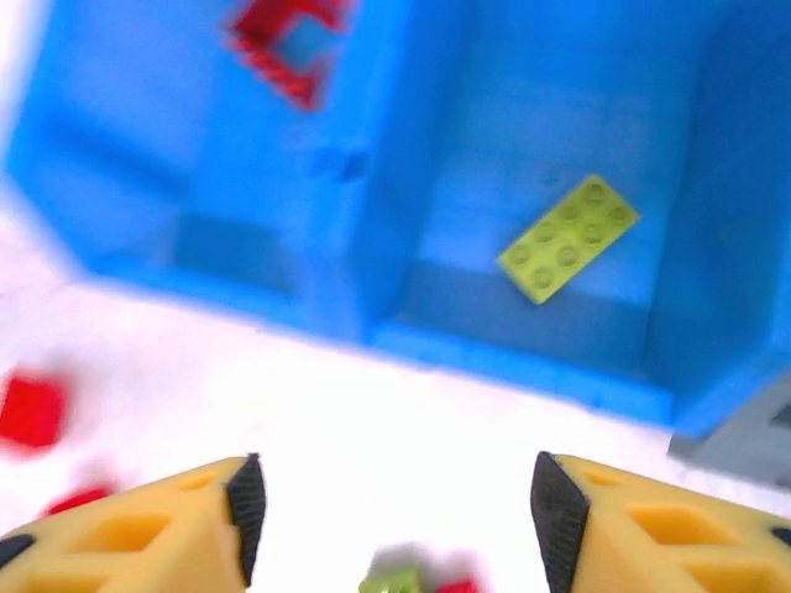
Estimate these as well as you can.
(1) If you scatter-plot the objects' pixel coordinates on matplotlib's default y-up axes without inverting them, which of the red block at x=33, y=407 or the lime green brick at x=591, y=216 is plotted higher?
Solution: the red block
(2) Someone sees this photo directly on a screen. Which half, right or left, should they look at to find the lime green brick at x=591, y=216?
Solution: right
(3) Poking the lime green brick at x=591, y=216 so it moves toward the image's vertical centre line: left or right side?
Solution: right
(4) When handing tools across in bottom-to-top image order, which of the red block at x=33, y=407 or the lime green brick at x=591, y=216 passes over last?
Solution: the lime green brick
